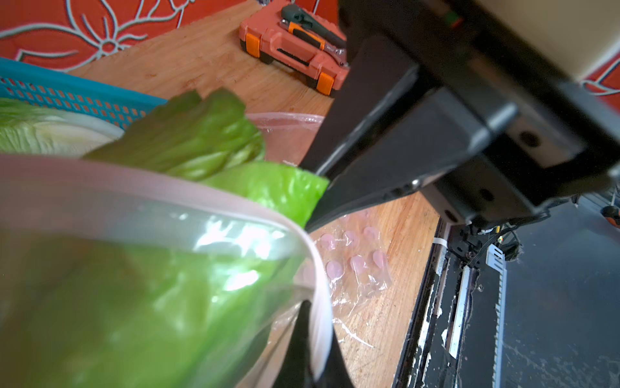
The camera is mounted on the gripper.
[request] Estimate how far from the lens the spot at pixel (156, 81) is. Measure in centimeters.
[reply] 42.2 cm.
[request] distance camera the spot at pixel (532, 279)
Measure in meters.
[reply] 0.415 m.
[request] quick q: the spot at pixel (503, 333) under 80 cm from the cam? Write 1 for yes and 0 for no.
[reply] 1
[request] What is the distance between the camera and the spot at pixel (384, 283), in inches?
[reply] 13.5 in.
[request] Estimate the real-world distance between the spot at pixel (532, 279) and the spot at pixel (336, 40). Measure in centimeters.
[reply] 62.0 cm.
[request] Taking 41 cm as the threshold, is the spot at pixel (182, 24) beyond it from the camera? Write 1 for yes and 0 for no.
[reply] 1
